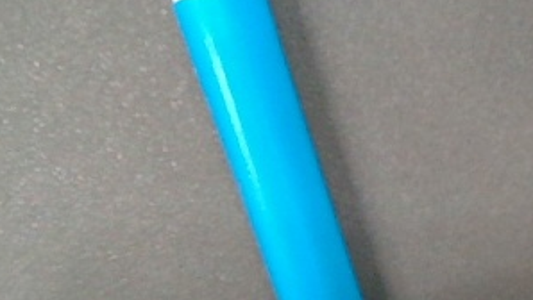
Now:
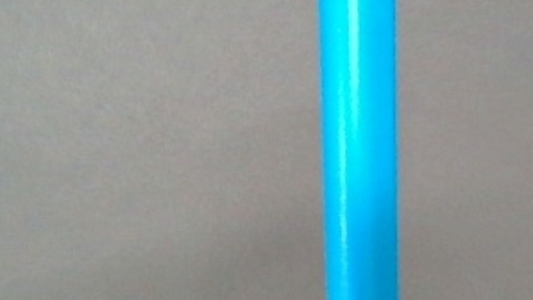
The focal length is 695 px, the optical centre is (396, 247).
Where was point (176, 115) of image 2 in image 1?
out of view
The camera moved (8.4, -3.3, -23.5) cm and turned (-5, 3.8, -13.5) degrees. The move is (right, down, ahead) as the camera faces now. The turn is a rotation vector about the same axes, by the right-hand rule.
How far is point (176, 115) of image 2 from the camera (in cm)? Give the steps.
Same point in image 1: out of view, so can't triangulate
Depth by eye ~ 34.0 cm
